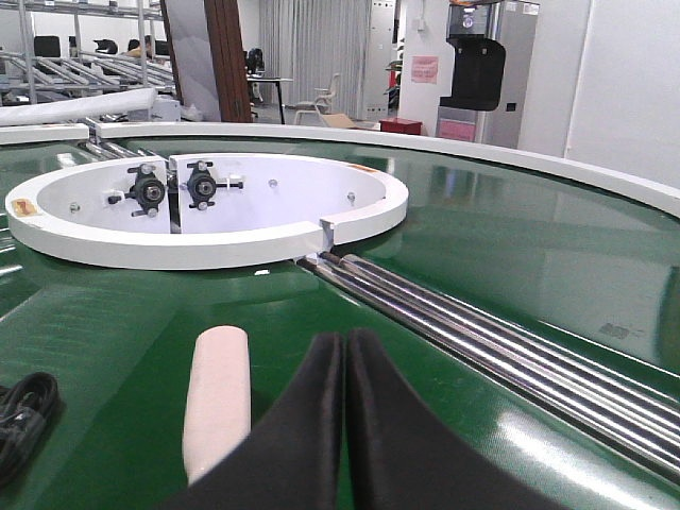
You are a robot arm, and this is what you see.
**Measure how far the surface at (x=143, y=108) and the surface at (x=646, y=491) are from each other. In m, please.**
1.92

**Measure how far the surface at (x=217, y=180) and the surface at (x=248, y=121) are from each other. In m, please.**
1.06

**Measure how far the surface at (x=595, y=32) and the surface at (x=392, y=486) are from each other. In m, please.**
3.70

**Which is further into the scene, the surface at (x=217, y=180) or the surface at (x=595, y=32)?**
surface at (x=595, y=32)

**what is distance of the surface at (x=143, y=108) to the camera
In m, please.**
1.91

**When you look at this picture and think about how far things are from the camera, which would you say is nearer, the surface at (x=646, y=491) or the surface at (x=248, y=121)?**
surface at (x=646, y=491)

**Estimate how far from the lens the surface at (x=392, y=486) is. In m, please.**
0.06

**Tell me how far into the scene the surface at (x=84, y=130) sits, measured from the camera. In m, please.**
1.45

